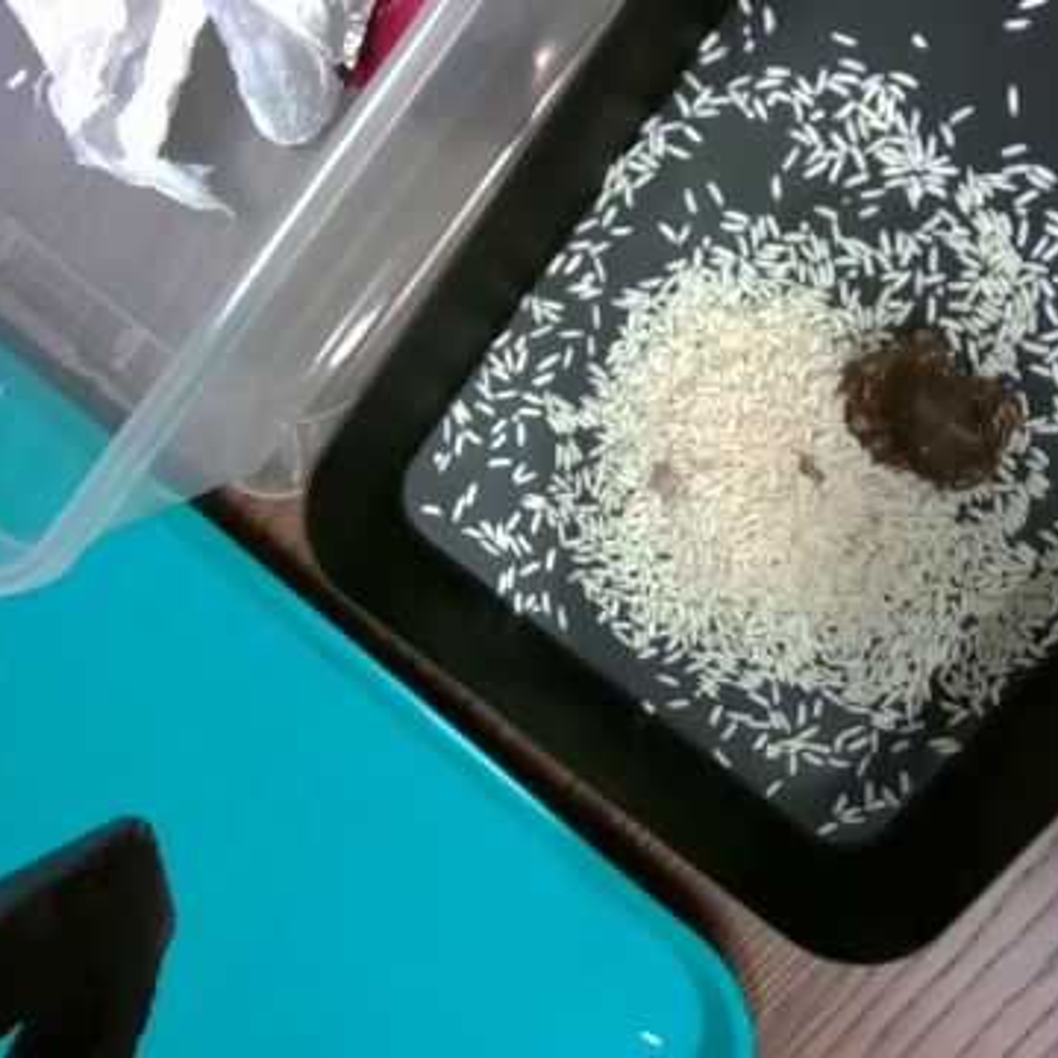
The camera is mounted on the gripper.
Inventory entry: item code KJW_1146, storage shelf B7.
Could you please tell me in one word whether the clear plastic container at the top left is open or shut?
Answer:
Open
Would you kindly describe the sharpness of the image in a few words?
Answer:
Slightly soft and blurry
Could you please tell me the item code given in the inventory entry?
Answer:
The item code is KJW_1146.
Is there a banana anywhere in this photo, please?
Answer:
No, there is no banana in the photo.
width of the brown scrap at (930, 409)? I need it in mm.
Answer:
30 mm
